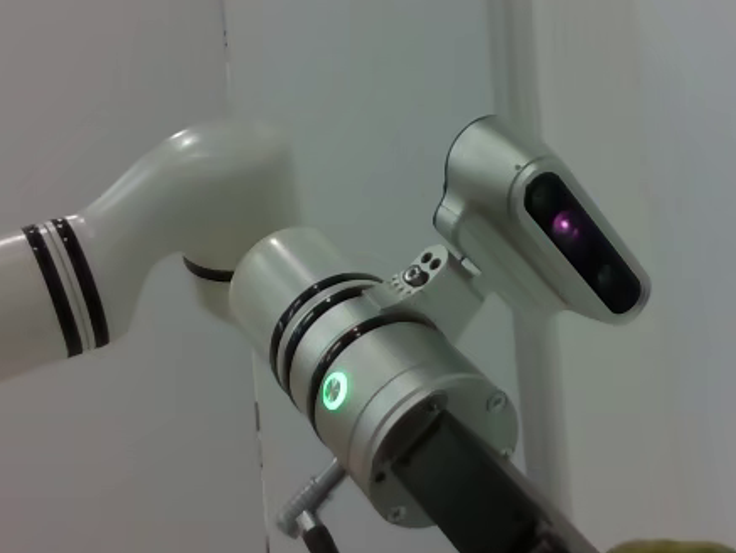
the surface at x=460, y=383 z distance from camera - 0.348 meters
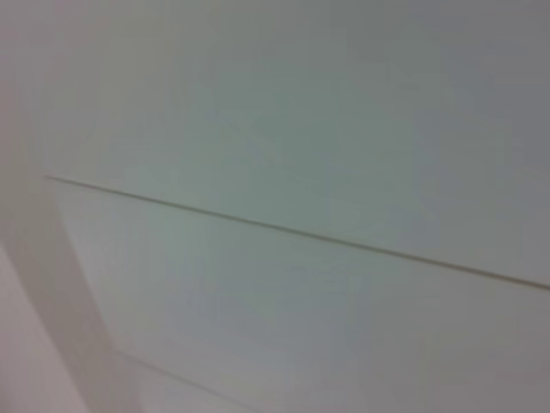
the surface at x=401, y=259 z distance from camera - 0.536 meters
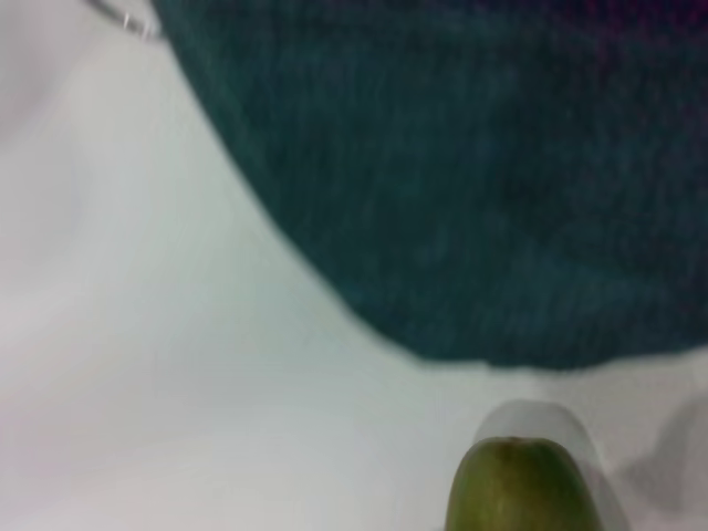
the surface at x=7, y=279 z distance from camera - 0.219 meters
